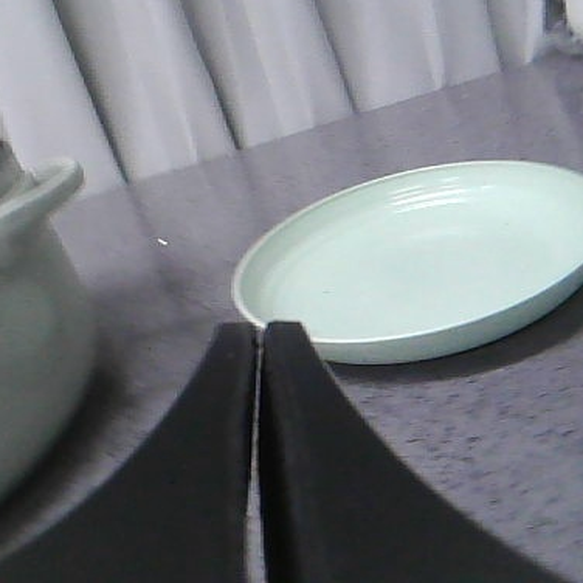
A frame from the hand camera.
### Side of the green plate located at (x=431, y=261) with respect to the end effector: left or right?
right

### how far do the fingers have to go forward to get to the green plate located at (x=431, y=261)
280 millimeters

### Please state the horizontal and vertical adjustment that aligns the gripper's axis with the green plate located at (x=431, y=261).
right 99 millimeters and down 119 millimeters

